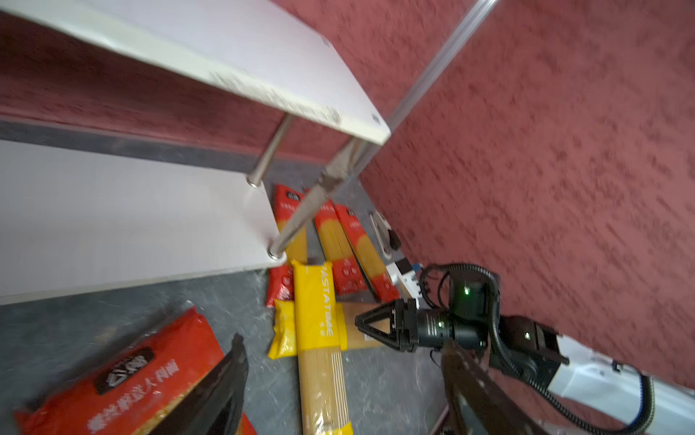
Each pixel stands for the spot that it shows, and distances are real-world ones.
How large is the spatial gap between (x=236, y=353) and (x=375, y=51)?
70.6cm

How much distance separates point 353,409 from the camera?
431 millimetres

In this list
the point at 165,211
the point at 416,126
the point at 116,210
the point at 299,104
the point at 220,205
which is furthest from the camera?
the point at 416,126

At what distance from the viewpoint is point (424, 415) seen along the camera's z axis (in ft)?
1.668

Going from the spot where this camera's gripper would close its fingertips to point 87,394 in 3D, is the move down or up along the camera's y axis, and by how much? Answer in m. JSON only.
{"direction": "down", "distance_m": 0.113}

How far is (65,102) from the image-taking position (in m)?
0.412

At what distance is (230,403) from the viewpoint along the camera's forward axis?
0.081 meters

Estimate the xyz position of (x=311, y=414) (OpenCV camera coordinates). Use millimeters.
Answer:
(-50, 275, 362)

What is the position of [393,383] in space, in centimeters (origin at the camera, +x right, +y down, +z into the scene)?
(10.1, 32.5, 50.8)

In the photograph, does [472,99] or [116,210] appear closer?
[116,210]

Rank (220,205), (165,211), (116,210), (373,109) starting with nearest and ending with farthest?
(373,109), (116,210), (165,211), (220,205)

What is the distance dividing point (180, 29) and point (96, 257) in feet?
0.932

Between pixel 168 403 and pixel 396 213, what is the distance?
0.772m

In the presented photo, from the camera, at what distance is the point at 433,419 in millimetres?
516

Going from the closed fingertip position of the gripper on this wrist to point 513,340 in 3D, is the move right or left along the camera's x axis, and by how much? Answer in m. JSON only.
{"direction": "right", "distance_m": 0.236}

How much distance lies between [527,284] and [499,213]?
0.615ft

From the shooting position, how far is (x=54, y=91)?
39.4 cm

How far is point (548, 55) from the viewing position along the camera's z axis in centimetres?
59.4

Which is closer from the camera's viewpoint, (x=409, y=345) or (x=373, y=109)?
(x=373, y=109)

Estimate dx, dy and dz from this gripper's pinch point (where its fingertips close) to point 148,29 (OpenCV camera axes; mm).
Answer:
(-106, -145, 38)

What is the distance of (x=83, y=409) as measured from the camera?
0.764 feet

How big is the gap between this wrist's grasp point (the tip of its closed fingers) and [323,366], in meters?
0.360

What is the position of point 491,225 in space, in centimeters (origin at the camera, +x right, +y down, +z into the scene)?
(41.8, 2.4, 69.4)

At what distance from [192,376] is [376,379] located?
34.5cm

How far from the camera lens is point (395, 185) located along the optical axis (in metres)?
0.900

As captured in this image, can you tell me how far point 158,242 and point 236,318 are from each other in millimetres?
161

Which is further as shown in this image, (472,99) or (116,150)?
(472,99)
